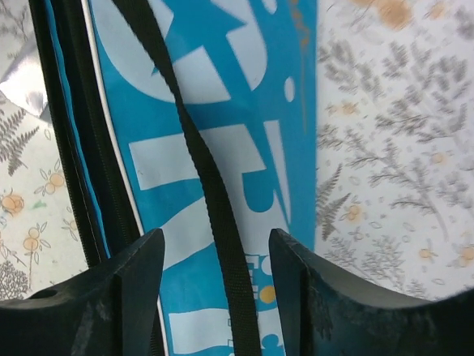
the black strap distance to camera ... 15 centimetres
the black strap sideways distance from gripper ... 4 centimetres to the left
